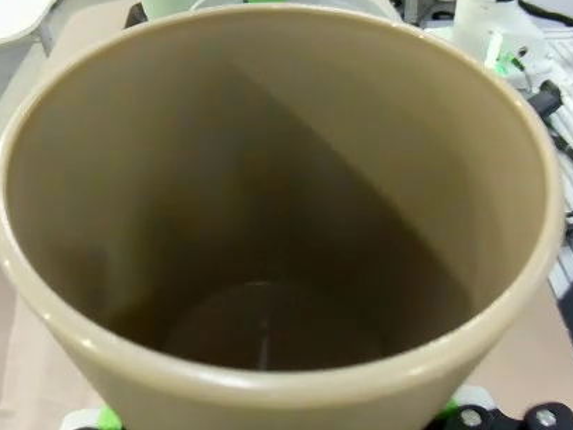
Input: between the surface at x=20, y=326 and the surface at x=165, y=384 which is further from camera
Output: The surface at x=20, y=326 lies farther out.
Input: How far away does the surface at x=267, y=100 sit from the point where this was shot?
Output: Estimated at 0.122 metres.
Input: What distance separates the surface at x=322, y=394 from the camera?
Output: 0.054 metres, roughly.
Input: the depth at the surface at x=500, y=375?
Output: The surface at x=500, y=375 sits about 0.373 metres away.
